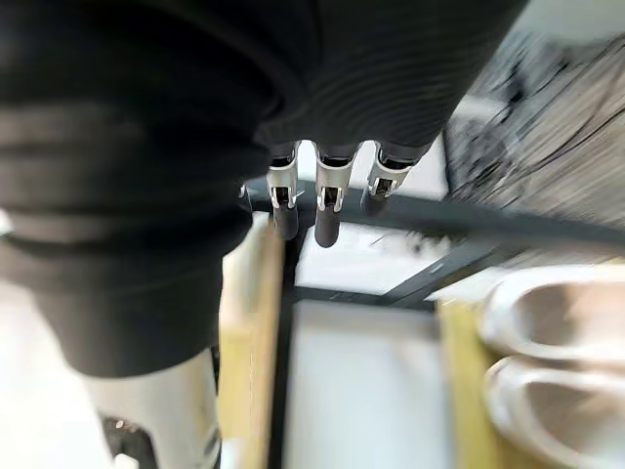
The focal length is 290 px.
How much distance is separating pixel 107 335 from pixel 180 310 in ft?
0.05

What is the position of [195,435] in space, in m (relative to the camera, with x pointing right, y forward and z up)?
(-0.038, 0.103, -0.066)

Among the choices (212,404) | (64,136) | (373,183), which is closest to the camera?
(64,136)

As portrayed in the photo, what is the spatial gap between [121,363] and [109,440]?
4.9cm

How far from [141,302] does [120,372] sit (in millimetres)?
21

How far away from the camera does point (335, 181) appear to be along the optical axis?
0.14 meters

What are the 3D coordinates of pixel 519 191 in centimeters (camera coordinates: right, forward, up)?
(66.8, 92.4, 17.1)

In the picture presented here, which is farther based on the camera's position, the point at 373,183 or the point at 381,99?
the point at 373,183

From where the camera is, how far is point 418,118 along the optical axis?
0.07m

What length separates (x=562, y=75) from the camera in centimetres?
81.9

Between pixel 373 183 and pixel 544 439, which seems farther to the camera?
pixel 544 439

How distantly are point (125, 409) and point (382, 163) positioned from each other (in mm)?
124

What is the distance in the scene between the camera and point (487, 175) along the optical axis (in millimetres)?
1062

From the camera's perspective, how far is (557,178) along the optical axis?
2.664ft

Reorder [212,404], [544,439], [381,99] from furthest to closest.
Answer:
[544,439] > [212,404] > [381,99]

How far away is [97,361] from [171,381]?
2.0 centimetres

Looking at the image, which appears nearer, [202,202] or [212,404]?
[202,202]

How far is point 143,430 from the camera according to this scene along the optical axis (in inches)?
3.53

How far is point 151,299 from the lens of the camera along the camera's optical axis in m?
0.06

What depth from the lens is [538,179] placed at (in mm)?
864

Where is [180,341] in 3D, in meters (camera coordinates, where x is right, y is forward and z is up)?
(-0.029, 0.068, -0.022)

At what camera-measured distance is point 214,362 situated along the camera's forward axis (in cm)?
9.5

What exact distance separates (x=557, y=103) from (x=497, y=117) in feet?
0.73
